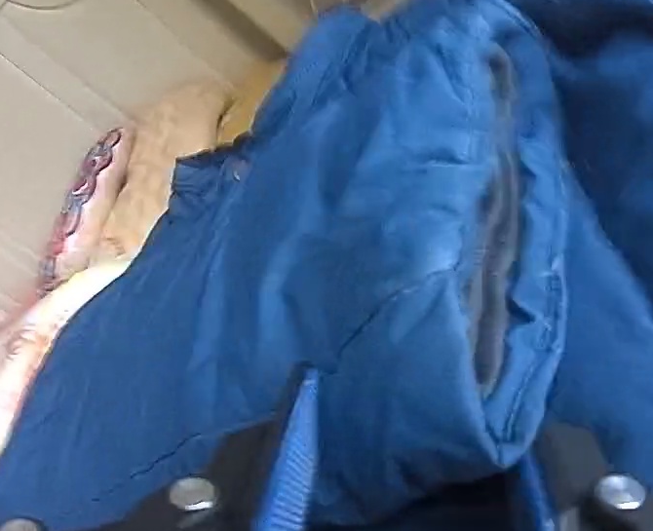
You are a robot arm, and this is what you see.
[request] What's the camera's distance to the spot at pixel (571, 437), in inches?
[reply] Roughly 3.3 inches
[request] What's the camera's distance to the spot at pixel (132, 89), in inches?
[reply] Roughly 45.0 inches
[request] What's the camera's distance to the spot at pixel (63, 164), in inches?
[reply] Roughly 51.3 inches
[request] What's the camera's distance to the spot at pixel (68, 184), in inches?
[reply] Roughly 52.9 inches
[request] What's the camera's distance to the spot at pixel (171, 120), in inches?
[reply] Roughly 42.1 inches
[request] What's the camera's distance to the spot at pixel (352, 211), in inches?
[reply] Roughly 5.3 inches
